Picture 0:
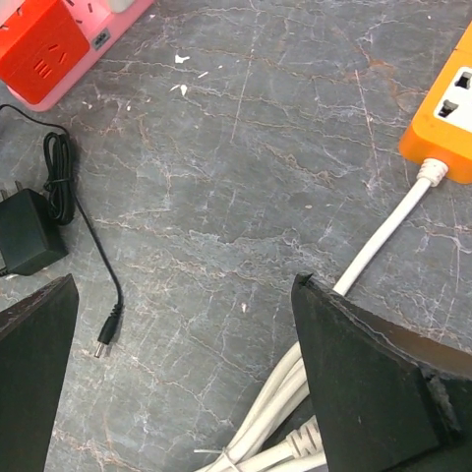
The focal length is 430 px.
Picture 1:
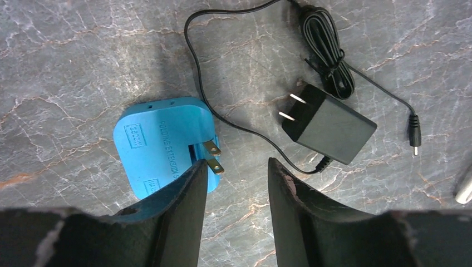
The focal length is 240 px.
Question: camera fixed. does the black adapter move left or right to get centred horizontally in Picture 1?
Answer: left

